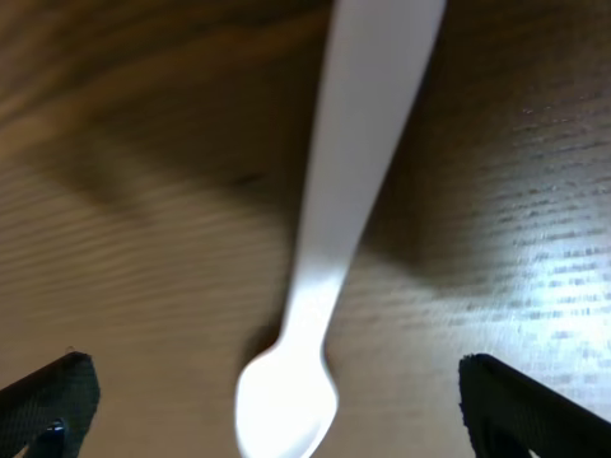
Question: What's the z-distance of the point at (24, 214) from the camera? Report lengths in centimetres.
Answer: 14.0

Question: So how far away from us is the point at (152, 316) in this picture? Report lengths in centimetres.
Answer: 14.5

Question: Are the camera and the point at (407, 344) less than 23 cm apart? Return a boolean.
Answer: True

Question: What's the camera's distance to the point at (607, 328)? Report lengths in centimetres.
Answer: 11.2

